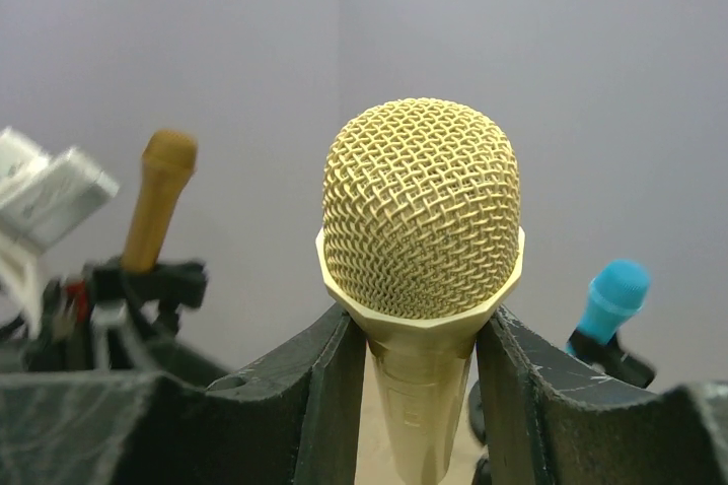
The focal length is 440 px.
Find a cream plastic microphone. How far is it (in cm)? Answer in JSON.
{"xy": [422, 236], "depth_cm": 8.4}
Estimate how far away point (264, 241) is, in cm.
74.8
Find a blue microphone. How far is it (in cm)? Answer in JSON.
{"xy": [619, 287], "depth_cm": 39.2}
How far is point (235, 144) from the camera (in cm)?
64.4
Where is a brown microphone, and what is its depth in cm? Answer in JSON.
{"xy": [171, 149], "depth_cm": 41.9}
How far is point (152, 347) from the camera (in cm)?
26.6
